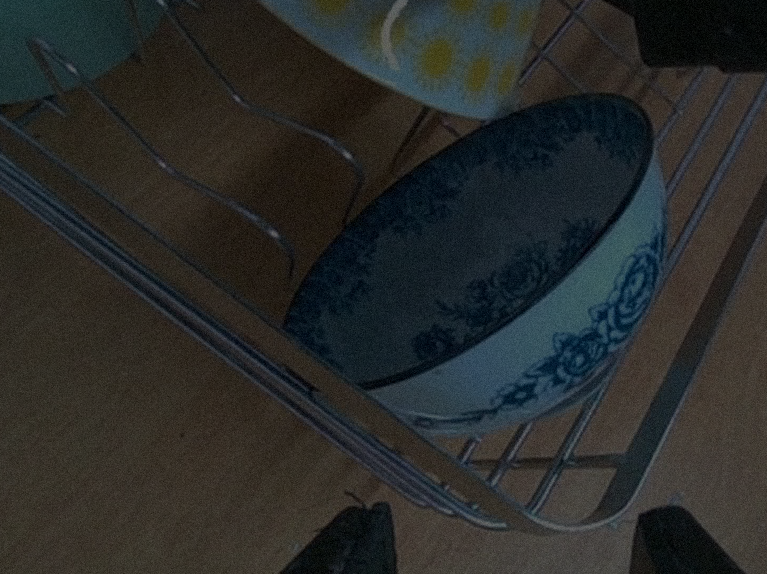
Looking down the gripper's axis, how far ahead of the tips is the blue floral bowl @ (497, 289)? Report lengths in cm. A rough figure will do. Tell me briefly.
17 cm more.
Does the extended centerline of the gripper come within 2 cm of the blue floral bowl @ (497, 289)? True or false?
false
